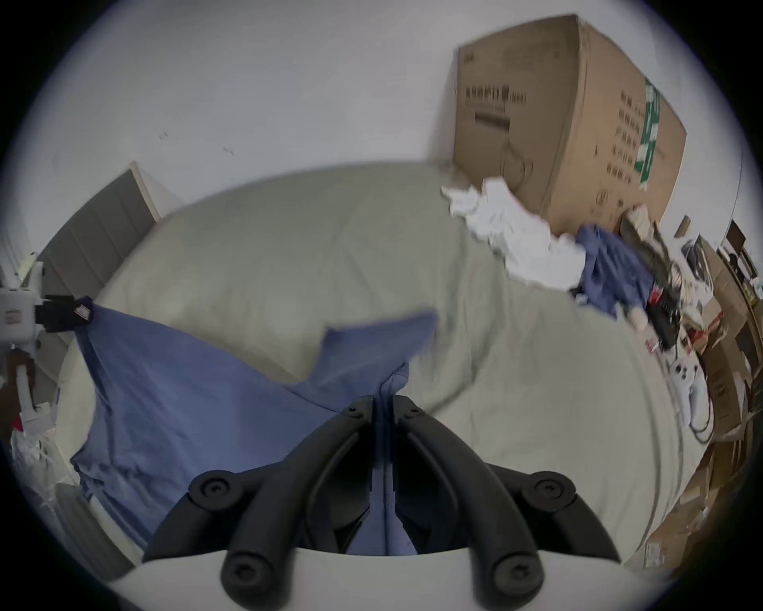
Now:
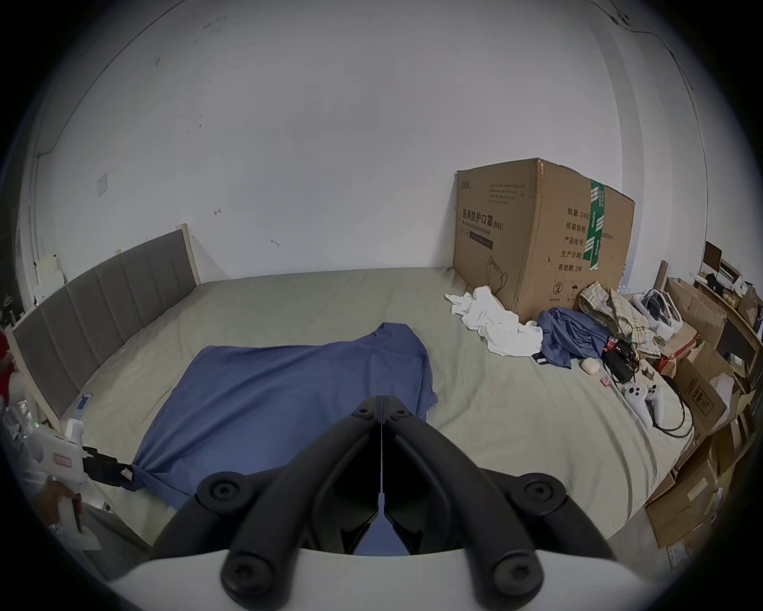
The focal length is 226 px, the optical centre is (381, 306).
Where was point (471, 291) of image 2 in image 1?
[478, 185]
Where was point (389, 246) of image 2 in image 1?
[369, 135]
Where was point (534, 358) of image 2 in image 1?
[572, 294]
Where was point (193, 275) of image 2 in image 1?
[150, 212]
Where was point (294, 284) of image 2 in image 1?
[248, 194]
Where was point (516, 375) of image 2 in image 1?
[549, 320]
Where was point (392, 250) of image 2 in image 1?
[373, 140]
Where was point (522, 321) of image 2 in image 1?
[555, 233]
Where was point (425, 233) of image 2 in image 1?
[416, 118]
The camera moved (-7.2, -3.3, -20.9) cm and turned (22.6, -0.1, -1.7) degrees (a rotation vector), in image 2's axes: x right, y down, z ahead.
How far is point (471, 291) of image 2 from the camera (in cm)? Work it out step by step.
In image 1: (478, 185)
Lens distortion: too large to triangulate
Depth ≈ 87.0 cm
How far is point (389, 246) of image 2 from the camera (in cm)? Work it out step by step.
In image 1: (369, 135)
Lens distortion: too large to triangulate
Depth ≈ 111.3 cm
